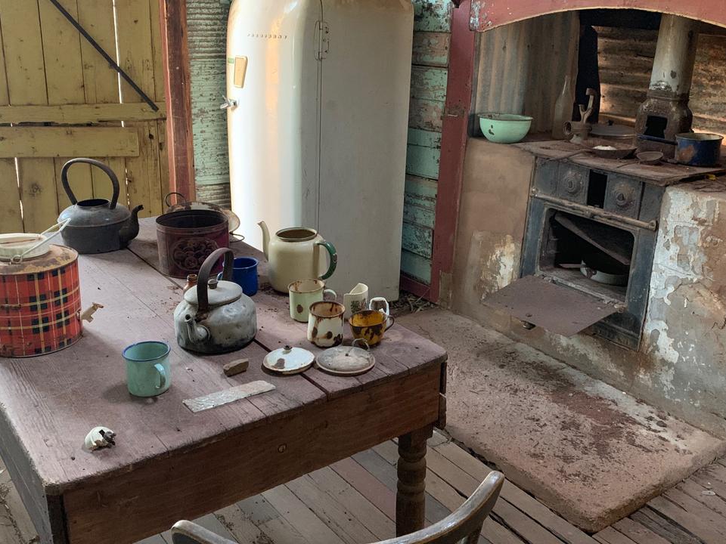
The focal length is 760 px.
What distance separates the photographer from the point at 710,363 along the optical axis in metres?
3.24

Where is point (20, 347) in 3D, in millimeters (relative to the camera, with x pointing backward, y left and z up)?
(-1954, 878, -195)

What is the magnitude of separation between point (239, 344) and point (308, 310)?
0.27m

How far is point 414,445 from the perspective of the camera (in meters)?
2.10

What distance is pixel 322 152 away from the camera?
416cm

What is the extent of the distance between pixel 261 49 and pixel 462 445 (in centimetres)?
235

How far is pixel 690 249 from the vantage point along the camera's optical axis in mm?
3231

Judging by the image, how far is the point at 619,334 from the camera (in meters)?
3.63

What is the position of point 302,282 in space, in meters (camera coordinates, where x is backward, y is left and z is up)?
(-2.24, 0.18, -0.03)

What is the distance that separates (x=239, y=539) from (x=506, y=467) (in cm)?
111

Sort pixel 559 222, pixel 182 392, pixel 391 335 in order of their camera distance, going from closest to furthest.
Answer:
1. pixel 182 392
2. pixel 391 335
3. pixel 559 222

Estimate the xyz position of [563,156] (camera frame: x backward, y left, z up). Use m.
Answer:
(-3.72, -0.99, 0.57)

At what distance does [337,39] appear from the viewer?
400 centimetres

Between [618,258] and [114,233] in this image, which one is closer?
[114,233]

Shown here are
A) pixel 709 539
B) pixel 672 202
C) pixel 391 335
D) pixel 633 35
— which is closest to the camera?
pixel 391 335

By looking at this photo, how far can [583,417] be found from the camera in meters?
3.43

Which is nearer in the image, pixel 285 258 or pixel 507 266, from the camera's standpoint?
pixel 285 258

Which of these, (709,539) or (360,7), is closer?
(709,539)

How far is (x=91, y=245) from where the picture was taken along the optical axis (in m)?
2.68

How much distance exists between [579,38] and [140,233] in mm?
2846

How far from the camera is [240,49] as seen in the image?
425 centimetres

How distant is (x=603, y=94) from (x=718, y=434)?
8.95 ft

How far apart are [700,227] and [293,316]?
192 centimetres
